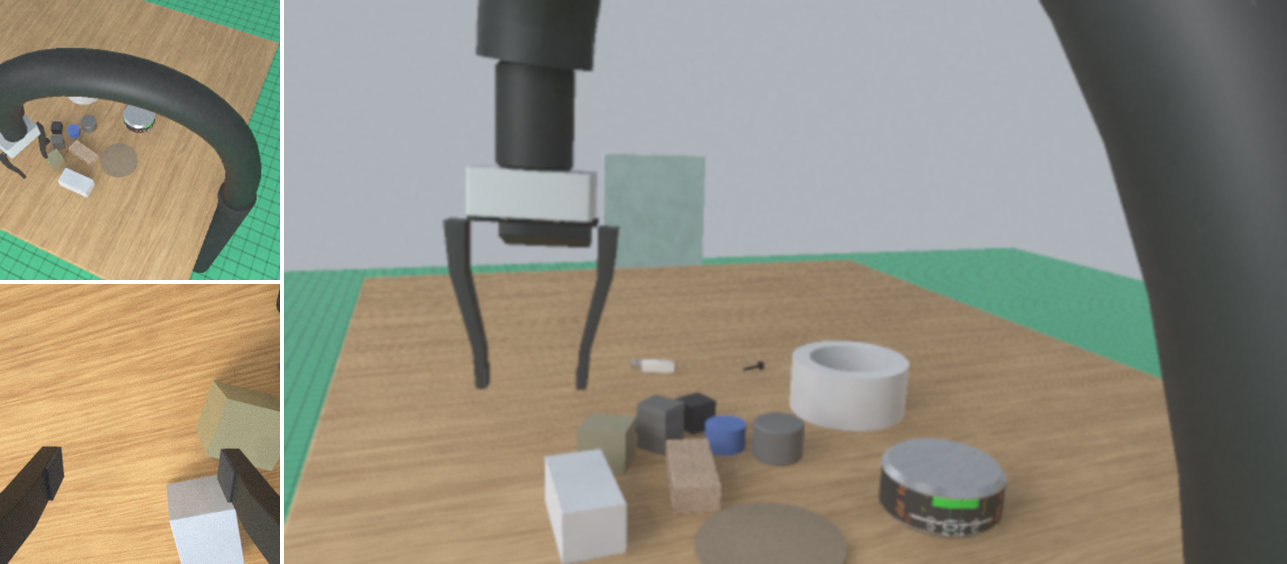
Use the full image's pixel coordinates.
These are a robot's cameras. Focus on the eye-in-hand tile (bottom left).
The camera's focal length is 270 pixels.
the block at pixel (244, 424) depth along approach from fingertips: 27 mm
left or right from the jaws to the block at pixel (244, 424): Right
